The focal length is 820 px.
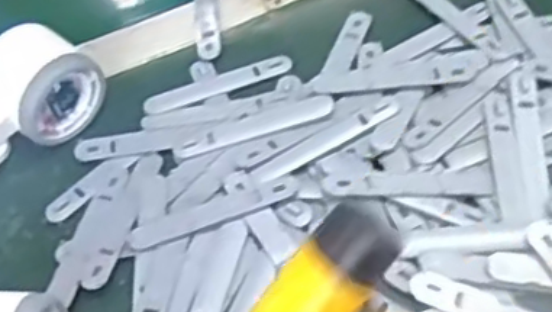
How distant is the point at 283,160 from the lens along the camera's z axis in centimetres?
45.7

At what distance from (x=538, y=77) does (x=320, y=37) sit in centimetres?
13.4

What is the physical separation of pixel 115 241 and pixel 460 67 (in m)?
0.221

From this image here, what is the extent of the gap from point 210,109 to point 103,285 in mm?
128

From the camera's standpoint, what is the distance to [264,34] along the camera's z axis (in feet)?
1.752

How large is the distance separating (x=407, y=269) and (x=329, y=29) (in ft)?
0.585

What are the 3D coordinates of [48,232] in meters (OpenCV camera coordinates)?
(-0.129, 0.043, 0.462)

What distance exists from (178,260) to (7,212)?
0.370ft

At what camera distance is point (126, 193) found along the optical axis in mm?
465

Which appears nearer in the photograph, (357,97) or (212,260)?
(212,260)

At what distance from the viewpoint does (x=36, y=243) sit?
460mm

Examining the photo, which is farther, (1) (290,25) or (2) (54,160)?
(1) (290,25)

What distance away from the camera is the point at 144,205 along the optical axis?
457 millimetres

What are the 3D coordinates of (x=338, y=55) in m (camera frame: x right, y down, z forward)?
(0.039, -0.062, 0.512)

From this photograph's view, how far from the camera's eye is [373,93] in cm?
48.0

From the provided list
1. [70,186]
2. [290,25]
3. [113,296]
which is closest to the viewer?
[113,296]

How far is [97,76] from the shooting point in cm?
49.4

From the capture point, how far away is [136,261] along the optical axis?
0.435 m

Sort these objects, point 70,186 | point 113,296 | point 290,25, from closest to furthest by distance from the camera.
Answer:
point 113,296, point 70,186, point 290,25

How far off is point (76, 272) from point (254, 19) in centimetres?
20.6

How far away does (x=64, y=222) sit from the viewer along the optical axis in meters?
0.463

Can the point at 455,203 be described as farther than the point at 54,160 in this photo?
No

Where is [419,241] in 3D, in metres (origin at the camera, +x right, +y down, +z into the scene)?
(0.073, 0.043, 0.423)
